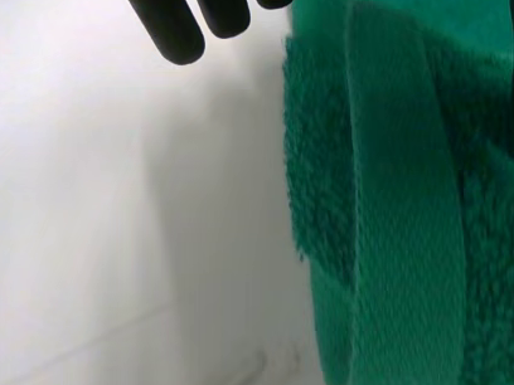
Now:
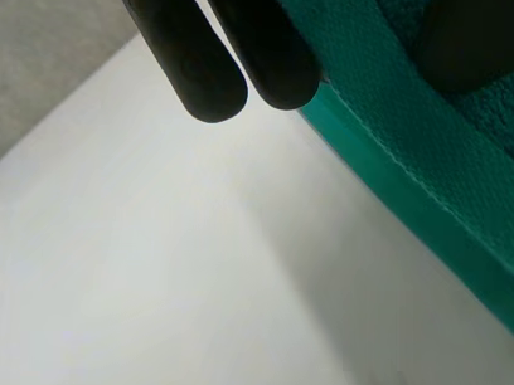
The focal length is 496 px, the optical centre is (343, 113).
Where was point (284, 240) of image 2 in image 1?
[212, 136]
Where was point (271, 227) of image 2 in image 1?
[203, 116]
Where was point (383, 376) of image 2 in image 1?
[273, 333]
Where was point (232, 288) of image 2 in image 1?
[132, 170]
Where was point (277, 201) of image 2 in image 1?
[221, 91]
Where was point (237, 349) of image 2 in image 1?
[112, 240]
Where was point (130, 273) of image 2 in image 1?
[24, 114]
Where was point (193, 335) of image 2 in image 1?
[68, 207]
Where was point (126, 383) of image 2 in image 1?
out of view
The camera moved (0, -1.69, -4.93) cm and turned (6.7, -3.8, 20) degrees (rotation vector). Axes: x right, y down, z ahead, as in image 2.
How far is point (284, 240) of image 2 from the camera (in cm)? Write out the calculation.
In image 1: (212, 136)
Lens distortion: small
Corrected for the turn = (212, 136) rotated by (-6.7, 3.8, -20) degrees = (270, 231)
Shift in x = 270 - 284 = -14 px
Pixels from centre = 270 - 343 = -73 px
Depth = (focal length * move right - pixels from centre * move ahead) / shift = (496 * 0 - (-73) * (-4.93)) / (-14) = (0 - 359.89) / (-14) = -359.89 / (-14) = 25.7 cm
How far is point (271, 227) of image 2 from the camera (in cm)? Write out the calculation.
In image 1: (203, 116)
Lens distortion: small
Corrected for the turn = (203, 116) rotated by (-6.7, 3.8, -20) degrees = (255, 215)
Shift in x = 255 - 271 = -16 px
Pixels from centre = 255 - 343 = -88 px
Depth = (focal length * move right - pixels from centre * move ahead) / shift = (496 * 0 - (-88) * (-4.93)) / (-16) = (0 - 433.84) / (-16) = -433.84 / (-16) = 27.1 cm
